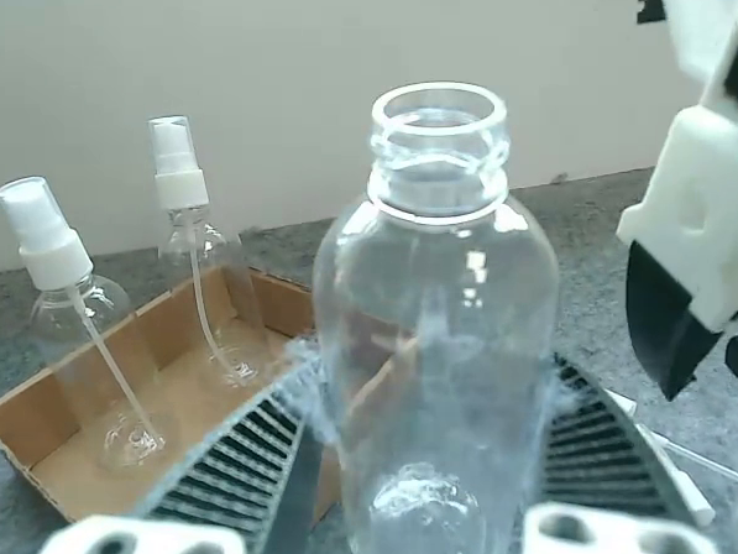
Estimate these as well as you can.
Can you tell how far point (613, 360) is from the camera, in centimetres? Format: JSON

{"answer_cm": 30.1}

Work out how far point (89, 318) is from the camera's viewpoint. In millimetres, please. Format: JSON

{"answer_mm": 231}

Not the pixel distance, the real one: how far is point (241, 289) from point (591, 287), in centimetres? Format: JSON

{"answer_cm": 22.1}

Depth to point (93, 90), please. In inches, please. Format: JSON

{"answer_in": 15.5}

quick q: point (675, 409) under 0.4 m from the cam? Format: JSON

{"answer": true}

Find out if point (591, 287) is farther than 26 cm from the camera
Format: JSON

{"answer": true}

